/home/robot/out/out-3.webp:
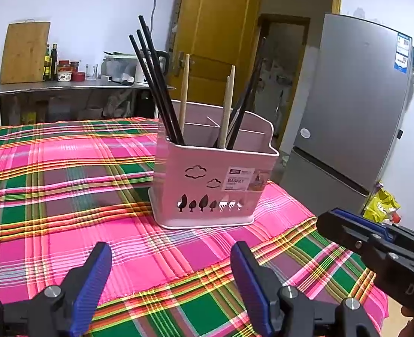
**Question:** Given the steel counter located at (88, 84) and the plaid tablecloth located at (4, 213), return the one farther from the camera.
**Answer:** the steel counter

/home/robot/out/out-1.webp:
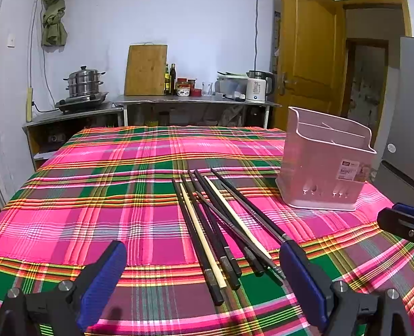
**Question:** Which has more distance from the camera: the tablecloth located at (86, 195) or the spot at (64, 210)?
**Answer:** the tablecloth located at (86, 195)

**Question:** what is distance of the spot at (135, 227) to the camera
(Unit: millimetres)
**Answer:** approximately 239 mm

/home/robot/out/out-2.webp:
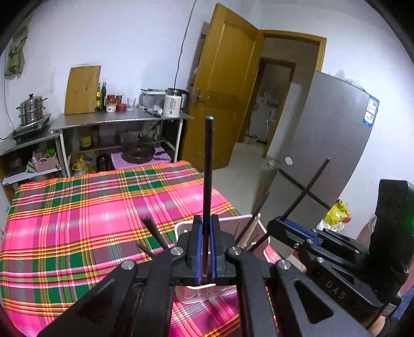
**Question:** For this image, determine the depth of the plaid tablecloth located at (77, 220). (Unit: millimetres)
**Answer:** approximately 299 mm

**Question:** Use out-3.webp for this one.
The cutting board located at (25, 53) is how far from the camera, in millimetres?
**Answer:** approximately 1013 mm

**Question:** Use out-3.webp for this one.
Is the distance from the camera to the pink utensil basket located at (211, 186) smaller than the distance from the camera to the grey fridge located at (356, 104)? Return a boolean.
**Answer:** true

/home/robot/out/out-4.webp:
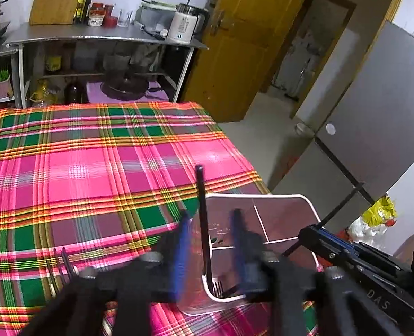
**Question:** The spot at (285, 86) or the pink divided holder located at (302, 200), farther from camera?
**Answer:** the spot at (285, 86)

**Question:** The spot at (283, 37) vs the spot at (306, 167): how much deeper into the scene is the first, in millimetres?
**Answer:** approximately 479 mm

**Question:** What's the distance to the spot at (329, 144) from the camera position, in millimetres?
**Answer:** approximately 963 mm

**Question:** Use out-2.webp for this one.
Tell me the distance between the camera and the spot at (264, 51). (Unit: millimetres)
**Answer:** approximately 2264 mm

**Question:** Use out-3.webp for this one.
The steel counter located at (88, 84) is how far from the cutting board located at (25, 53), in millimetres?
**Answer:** approximately 555 mm

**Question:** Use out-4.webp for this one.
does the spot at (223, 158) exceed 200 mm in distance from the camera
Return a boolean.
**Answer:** true

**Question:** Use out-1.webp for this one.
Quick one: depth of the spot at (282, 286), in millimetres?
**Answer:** approximately 170 mm

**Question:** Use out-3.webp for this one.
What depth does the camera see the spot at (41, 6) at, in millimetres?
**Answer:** approximately 960 mm

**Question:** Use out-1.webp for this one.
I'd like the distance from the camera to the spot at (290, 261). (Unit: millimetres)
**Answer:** approximately 91 mm

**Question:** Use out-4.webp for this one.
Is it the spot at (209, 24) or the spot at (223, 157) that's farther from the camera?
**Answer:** the spot at (209, 24)

